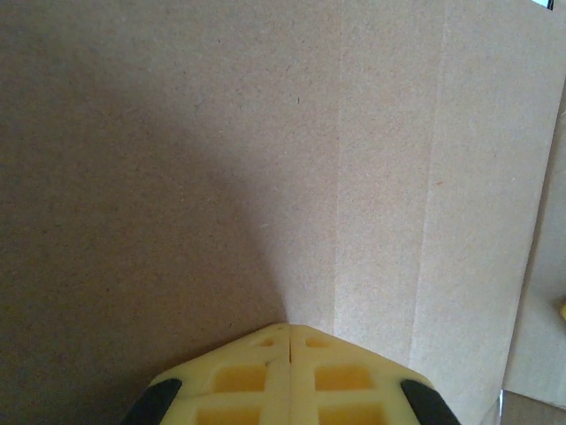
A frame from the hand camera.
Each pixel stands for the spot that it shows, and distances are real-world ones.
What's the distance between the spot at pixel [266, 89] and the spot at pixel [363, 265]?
approx. 65 mm

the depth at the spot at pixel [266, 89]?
approx. 77 mm

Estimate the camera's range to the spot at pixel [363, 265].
approx. 115 mm

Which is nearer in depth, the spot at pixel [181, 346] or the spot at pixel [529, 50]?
the spot at pixel [181, 346]

